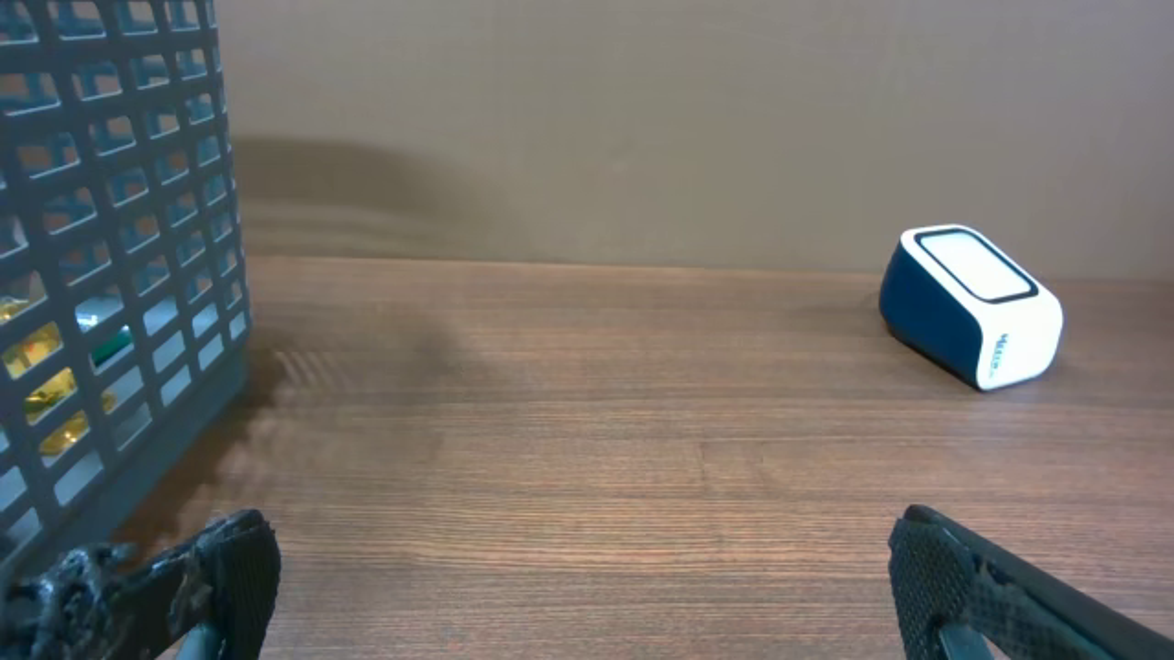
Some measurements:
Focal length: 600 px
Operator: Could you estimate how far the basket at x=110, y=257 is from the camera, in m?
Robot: The camera is 0.252 metres from the basket at x=110, y=257.
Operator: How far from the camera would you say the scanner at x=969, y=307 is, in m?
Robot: Approximately 0.431 metres.
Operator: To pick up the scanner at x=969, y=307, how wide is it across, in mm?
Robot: Best guess: 97 millimetres.
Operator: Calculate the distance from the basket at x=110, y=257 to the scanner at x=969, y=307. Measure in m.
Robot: Best guess: 0.515 metres.
